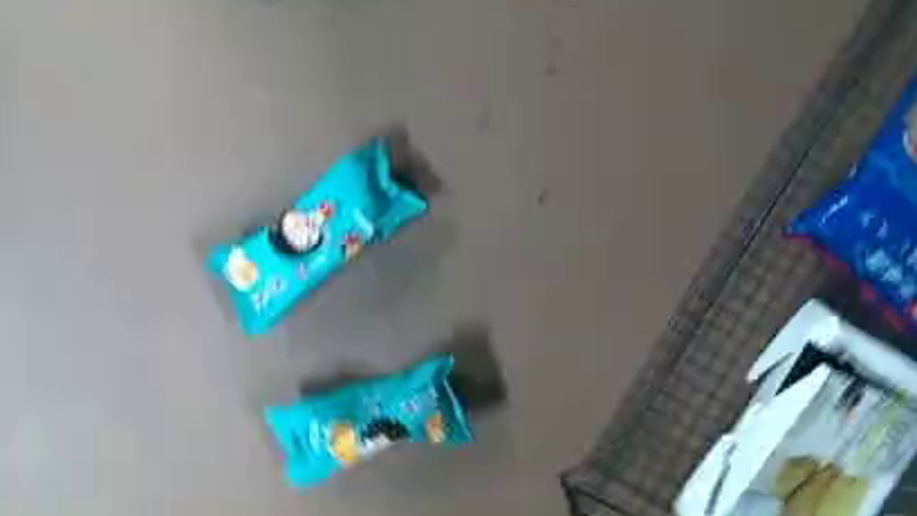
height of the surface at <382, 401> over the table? 2.9cm.
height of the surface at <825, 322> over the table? 4.0cm.
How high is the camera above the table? 52.5cm.
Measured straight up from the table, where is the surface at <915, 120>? 5.0cm.
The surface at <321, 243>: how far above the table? 3.4cm.
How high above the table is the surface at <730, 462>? 4.6cm.
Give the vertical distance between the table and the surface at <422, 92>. 0.0cm.
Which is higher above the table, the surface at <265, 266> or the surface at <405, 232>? The surface at <265, 266>.
